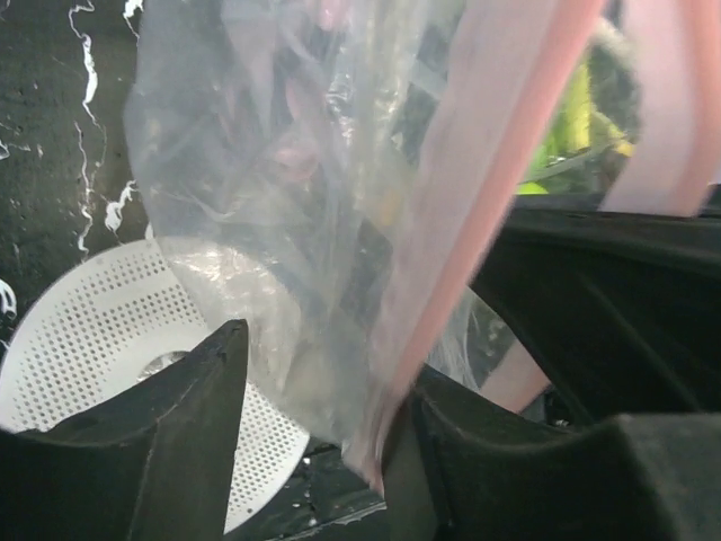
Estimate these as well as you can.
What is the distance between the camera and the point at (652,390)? Approximately 112 mm.
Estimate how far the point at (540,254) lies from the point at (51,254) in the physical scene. Around 323 mm, point to point.
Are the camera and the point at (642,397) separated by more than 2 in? yes
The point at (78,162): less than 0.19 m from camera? no
